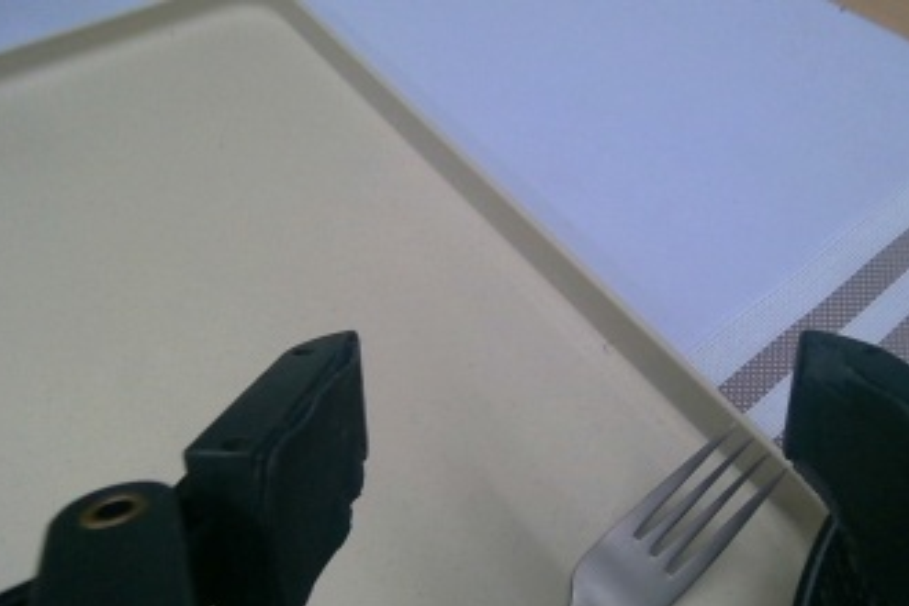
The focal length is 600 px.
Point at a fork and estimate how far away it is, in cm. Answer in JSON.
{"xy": [637, 571], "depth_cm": 15.9}
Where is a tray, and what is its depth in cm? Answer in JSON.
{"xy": [207, 207], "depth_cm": 23.1}
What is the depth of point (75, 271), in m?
0.213
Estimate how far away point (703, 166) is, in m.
0.250
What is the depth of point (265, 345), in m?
0.197
